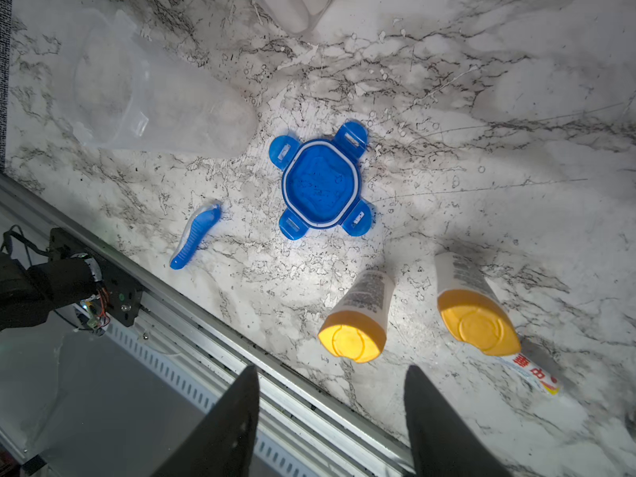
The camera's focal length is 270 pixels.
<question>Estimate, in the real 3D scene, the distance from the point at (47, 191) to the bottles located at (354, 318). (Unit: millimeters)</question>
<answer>About 563 mm</answer>
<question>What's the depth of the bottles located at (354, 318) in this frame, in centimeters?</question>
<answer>About 17.3 cm</answer>
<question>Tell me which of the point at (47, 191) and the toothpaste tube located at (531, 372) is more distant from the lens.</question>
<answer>The point at (47, 191)</answer>
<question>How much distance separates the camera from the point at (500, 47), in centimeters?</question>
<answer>About 20.8 cm</answer>
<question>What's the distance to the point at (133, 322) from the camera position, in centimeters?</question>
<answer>About 42.2 cm</answer>
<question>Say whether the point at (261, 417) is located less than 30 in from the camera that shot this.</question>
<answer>Yes</answer>
